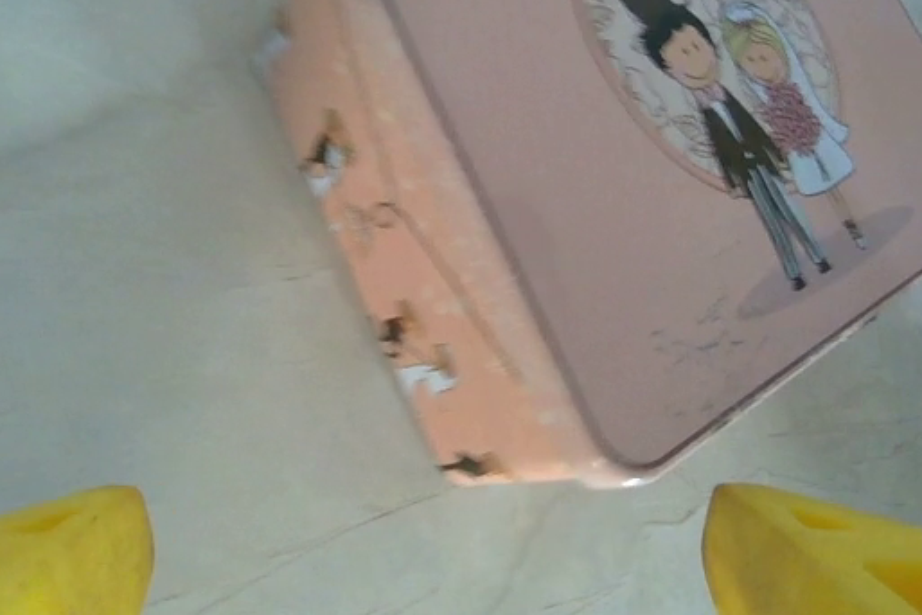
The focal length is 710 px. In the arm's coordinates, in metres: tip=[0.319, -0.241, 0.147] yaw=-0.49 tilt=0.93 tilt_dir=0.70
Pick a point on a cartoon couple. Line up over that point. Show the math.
Cartoon couple: pixel (804, 142)
Where the gripper would land: (221, 535)
Error right in the picture ~ 0.158 m
Error up in the picture ~ 0.118 m
Picture right, in the arm's axes = (cos(yaw), sin(yaw)) = (cos(-0.49), sin(-0.49)) = (0.882, -0.471)
Picture up, in the arm's axes = (-sin(yaw), cos(yaw)) = (0.471, 0.882)
Move = error right * picture right + error up * picture up = 0.158 * (0.882, -0.471) + 0.118 * (0.471, 0.882) = (0.195, 0.030) m
Target = tip + move = (0.319, -0.241) + (0.195, 0.030) = (0.514, -0.211) m
Distance to move = sqrt(0.195**2 + 0.030**2) = 0.197 m
Lined up before moving (within 0.02 m)? 0.197 >= 0.02, so no
